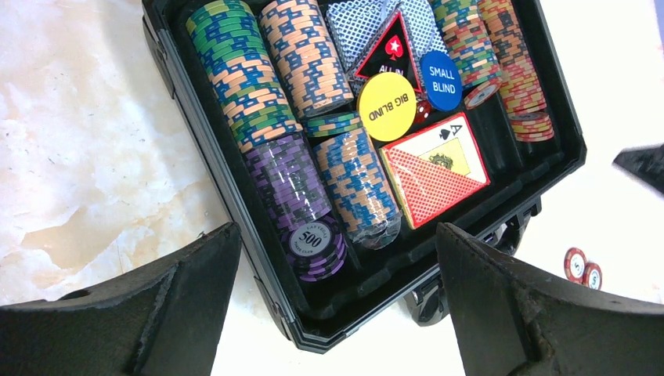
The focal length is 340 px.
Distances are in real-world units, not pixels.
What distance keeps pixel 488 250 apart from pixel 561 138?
277 mm

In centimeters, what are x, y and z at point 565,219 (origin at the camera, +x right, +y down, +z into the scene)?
(25.9, 3.6, 38.1)

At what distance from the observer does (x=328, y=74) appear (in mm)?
206

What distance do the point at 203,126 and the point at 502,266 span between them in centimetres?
14.5

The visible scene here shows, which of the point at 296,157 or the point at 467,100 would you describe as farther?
the point at 467,100

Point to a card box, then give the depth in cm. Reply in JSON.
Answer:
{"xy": [434, 168], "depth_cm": 26.1}

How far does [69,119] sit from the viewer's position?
0.606 feet

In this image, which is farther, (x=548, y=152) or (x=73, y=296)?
(x=548, y=152)

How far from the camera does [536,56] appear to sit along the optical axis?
31.4cm

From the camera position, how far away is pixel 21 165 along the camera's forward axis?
6.86 inches

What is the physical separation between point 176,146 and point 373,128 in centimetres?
12.8

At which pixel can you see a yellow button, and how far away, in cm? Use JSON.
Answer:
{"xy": [387, 106], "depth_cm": 23.6}

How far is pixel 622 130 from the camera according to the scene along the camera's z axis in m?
0.455

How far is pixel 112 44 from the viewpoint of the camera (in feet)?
0.645

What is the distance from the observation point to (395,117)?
0.789 feet

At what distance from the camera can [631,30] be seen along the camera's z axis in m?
0.491

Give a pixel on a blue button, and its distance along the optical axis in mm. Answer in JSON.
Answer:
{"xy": [441, 80], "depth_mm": 266}

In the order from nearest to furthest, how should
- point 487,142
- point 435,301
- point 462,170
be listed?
point 435,301 < point 462,170 < point 487,142

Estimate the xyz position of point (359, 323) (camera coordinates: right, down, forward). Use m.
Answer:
(0.012, 0.079, 0.197)

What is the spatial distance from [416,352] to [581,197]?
0.285 m
